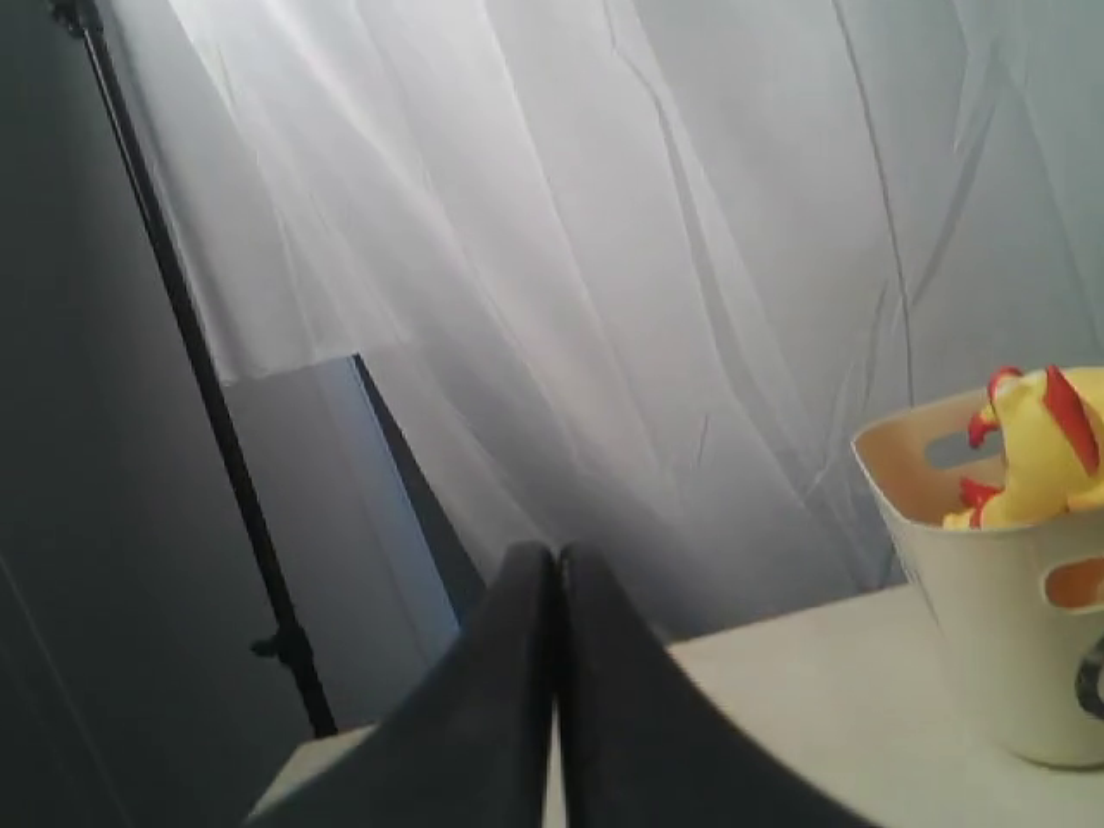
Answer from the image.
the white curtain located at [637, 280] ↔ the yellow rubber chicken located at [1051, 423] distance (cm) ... 51.6
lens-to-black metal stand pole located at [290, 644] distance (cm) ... 87.7
